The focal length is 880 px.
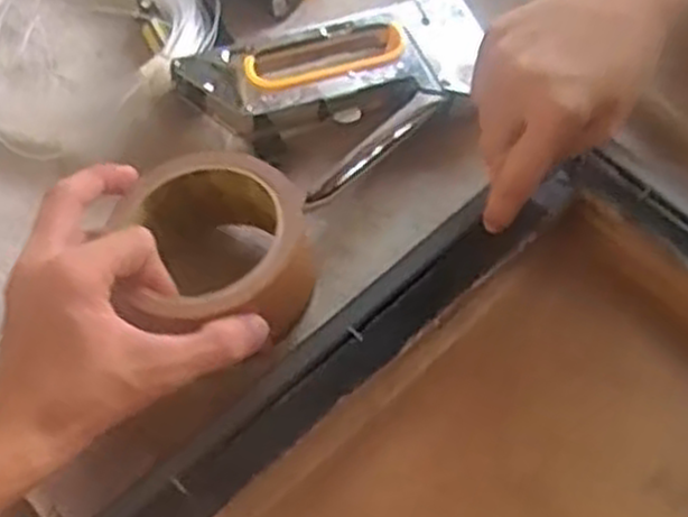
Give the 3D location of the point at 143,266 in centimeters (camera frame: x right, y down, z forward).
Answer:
(-9.1, 0.4, 39.6)

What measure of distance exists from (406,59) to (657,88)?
14.3 centimetres

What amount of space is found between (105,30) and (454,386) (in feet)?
1.016

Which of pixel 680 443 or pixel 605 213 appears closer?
pixel 680 443

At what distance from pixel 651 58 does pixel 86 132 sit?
30.8 cm

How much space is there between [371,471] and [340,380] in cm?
4.5

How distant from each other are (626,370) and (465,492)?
9.7cm

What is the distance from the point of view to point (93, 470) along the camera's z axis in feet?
1.371

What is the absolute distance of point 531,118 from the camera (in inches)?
15.76

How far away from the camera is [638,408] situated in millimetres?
417

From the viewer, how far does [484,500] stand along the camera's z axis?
40.2 cm

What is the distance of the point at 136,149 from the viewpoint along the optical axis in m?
0.515

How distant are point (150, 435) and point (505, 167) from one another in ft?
0.692

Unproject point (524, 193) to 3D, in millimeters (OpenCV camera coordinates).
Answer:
(83, -30, 415)

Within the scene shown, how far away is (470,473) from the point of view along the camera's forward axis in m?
0.408

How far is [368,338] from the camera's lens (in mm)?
422

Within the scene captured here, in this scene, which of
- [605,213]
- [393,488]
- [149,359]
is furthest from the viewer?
[605,213]

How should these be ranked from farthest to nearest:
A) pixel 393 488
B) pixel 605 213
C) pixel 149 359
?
pixel 605 213
pixel 393 488
pixel 149 359

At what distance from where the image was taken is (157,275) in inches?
15.90

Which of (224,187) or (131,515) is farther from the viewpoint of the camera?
(224,187)

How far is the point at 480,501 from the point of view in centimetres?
40.2

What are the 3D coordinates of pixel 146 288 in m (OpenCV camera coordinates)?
(-0.091, 0.014, 0.401)
